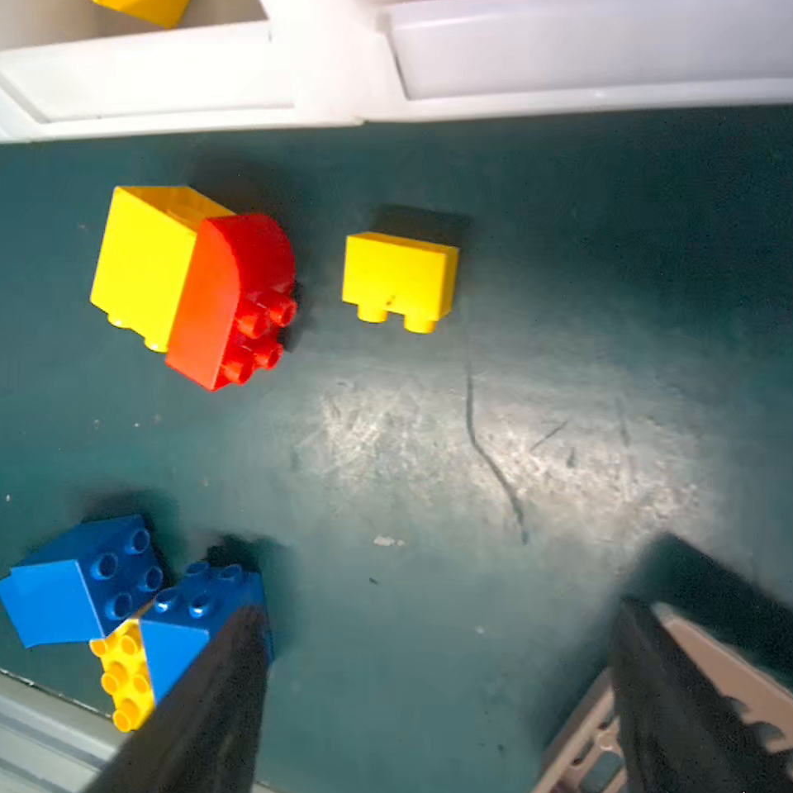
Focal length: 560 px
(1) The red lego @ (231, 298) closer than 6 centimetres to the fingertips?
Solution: no
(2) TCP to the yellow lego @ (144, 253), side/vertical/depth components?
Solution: Roughly 8.5 centimetres to the left, 2.8 centimetres up and 10.3 centimetres forward.
